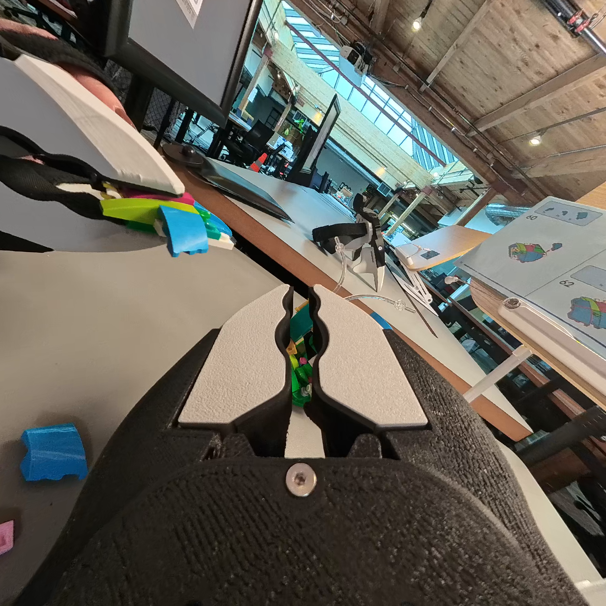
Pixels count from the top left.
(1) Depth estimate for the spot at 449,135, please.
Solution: ~498 cm.
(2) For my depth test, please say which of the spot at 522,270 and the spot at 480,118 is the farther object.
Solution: The spot at 480,118.
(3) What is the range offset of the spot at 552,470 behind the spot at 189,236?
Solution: ~184 cm.
